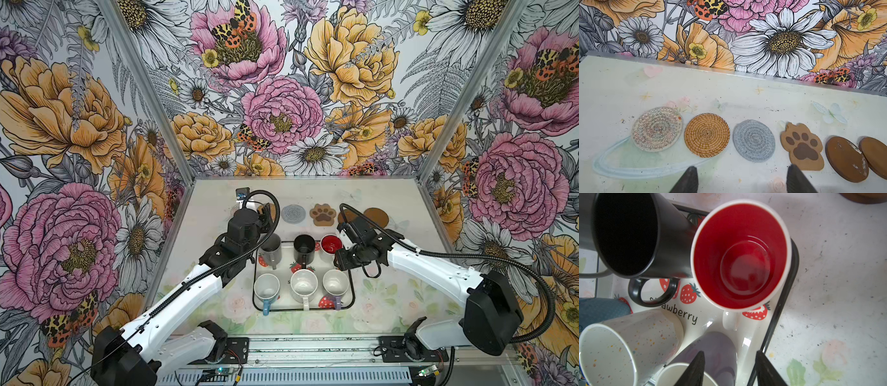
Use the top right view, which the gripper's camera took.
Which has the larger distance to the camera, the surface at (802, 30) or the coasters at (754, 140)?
The surface at (802, 30)
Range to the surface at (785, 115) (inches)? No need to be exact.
Approximately 20in
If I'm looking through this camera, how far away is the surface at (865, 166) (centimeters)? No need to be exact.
Approximately 42cm
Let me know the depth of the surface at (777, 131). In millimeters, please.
Approximately 462mm
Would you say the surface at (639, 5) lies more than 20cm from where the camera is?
Yes
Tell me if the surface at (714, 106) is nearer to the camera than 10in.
No
